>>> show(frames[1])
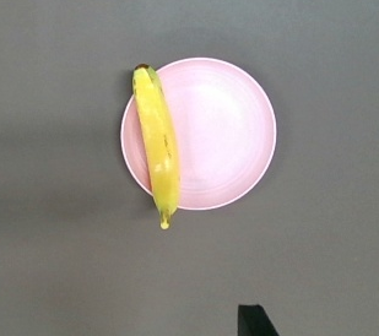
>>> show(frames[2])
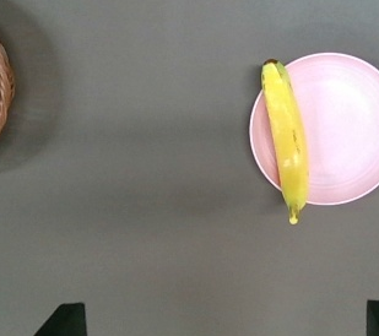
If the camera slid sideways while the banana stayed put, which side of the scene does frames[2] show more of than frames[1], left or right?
left
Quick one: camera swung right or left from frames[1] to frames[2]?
left
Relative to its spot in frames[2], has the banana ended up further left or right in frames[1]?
left
